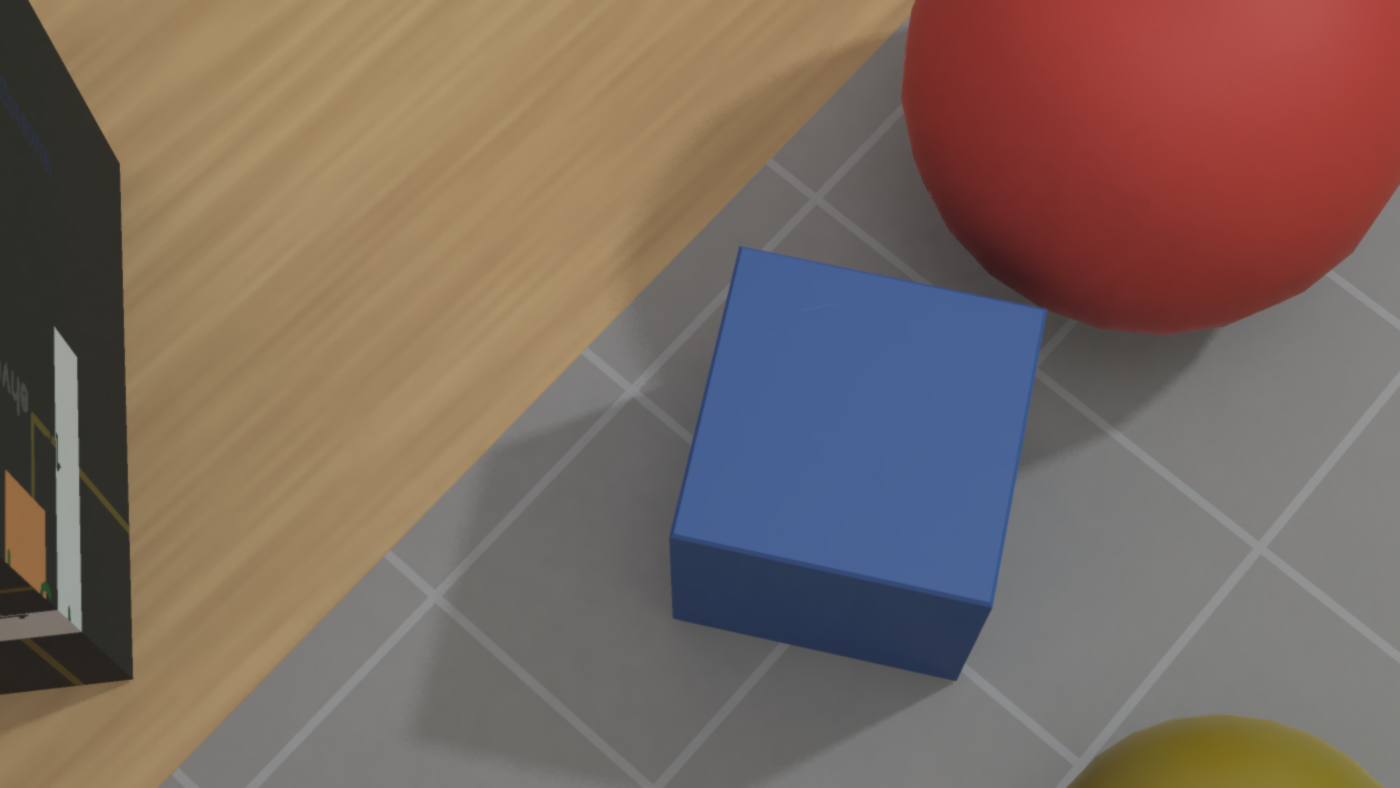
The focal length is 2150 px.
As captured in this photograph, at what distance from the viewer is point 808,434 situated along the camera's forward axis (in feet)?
1.01

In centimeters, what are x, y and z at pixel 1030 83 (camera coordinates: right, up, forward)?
(4.7, 4.5, 30.8)

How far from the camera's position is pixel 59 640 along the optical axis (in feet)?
1.04

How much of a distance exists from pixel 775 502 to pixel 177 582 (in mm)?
107

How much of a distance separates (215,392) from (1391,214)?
0.20 m

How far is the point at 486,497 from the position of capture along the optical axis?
1.159 feet

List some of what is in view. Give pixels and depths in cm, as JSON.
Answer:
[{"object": "block", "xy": [854, 463], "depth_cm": 30.7}]

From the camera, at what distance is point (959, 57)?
0.32 meters

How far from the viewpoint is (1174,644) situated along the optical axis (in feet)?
1.13

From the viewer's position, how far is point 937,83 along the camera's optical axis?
0.32 m

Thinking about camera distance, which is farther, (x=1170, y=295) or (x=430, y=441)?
(x=430, y=441)

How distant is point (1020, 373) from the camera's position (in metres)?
0.31

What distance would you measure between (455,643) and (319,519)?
0.103 ft

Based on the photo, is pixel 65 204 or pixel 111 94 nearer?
pixel 65 204

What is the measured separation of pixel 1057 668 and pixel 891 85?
108 millimetres

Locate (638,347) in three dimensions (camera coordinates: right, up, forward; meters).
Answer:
(-0.010, 0.008, 0.363)

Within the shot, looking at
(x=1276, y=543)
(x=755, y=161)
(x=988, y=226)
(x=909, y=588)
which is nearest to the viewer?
(x=909, y=588)

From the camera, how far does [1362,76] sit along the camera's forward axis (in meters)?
0.31
